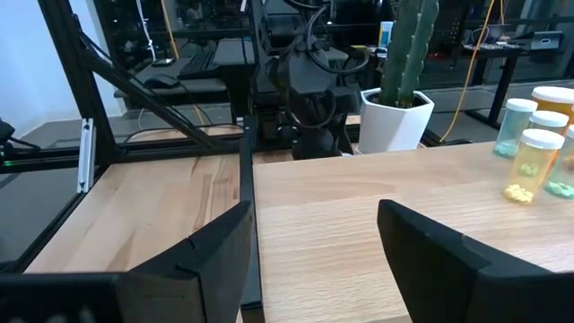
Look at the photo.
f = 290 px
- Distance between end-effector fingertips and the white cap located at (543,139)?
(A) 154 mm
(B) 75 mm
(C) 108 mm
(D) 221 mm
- D
